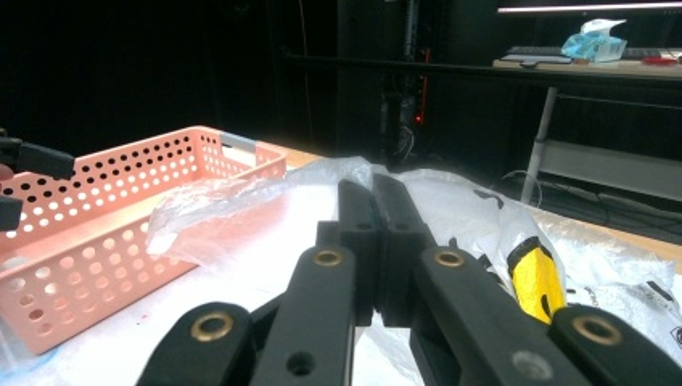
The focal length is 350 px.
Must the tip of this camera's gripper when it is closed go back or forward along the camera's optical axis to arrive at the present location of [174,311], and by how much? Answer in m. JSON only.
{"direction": "forward", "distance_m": 0.198}

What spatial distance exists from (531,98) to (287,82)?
3.413ft

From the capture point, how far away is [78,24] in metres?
0.93

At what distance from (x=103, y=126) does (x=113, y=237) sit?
0.95m

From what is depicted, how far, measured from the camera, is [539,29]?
5.148ft

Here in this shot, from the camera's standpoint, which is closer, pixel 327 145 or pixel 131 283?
pixel 131 283

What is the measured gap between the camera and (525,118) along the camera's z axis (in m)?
1.54

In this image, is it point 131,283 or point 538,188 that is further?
point 538,188

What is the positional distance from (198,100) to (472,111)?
134.2 centimetres

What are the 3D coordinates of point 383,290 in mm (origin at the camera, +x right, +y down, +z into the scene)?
(10, 23, 84)

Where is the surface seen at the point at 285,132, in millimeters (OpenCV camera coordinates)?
(-229, -251, 1464)

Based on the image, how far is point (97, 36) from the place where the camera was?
38.27 inches

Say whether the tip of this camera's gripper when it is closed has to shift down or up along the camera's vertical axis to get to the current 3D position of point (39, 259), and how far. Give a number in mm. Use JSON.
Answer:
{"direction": "down", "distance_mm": 42}

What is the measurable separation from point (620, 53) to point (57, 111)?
1.59m

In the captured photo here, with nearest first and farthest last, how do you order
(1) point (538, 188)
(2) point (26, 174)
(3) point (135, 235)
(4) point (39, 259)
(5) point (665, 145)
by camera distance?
(4) point (39, 259)
(3) point (135, 235)
(2) point (26, 174)
(5) point (665, 145)
(1) point (538, 188)

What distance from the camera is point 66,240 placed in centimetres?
41.1

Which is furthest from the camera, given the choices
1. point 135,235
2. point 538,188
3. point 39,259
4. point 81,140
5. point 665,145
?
point 538,188

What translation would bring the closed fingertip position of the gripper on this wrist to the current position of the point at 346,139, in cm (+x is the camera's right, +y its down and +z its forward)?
(1.8, -24.1, 141.7)

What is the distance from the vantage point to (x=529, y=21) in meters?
1.59

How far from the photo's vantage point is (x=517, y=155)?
1617mm

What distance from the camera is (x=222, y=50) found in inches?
54.21

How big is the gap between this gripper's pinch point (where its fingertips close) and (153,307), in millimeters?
286

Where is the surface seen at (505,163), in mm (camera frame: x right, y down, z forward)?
(790, -141, 1664)

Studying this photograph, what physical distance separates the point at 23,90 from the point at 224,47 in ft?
2.23

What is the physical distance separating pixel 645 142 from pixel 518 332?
1707mm

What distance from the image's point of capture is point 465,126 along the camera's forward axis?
6.213ft

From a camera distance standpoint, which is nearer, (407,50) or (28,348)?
(28,348)
